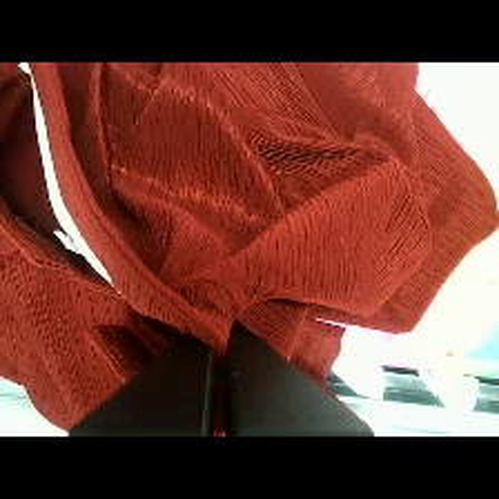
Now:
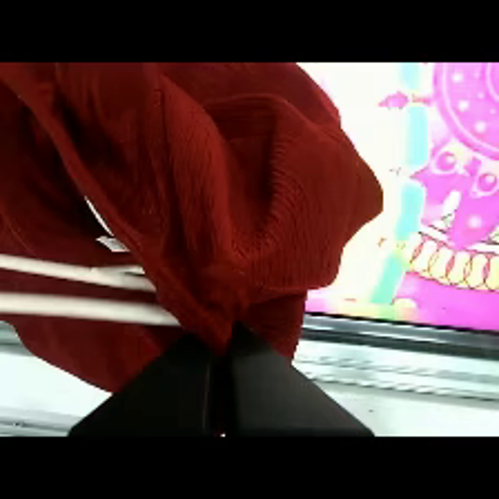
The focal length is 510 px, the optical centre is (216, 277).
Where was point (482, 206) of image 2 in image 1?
out of view
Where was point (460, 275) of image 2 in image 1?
out of view
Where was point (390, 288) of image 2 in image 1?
out of view
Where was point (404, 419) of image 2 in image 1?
out of view
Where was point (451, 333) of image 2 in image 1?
out of view
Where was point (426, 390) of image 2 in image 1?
out of view
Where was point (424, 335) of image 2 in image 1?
out of view
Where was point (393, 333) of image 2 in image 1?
out of view
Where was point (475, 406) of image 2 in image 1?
out of view
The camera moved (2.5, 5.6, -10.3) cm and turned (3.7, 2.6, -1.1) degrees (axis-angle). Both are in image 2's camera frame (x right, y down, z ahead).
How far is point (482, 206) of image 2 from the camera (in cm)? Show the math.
Same point in image 1: out of view, so can't triangulate
Estimated depth ≈ 41.5 cm
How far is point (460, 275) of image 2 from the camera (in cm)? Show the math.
Same point in image 1: out of view, so can't triangulate
Estimated depth ≈ 43.2 cm
